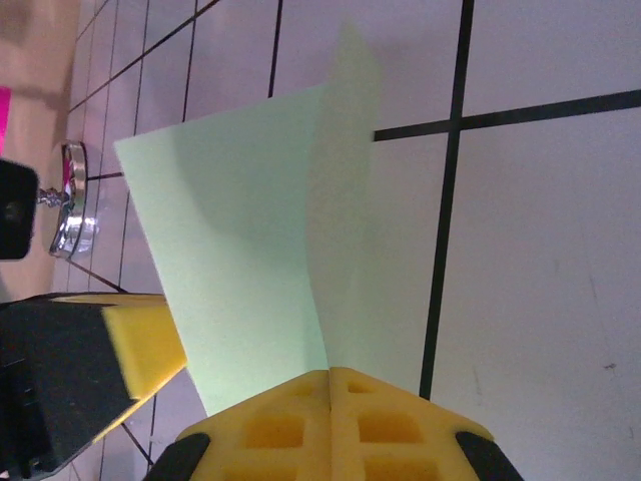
In this image, the depth of pixel x=453, y=269 is roughly 11.5 centimeters.
In this image, the depth of pixel x=563, y=124 is roughly 9.6 centimeters.
In this image, the depth of pixel x=175, y=341 is roughly 14.6 centimeters.
In this image, the depth of pixel x=593, y=295 is roughly 8.9 centimeters.
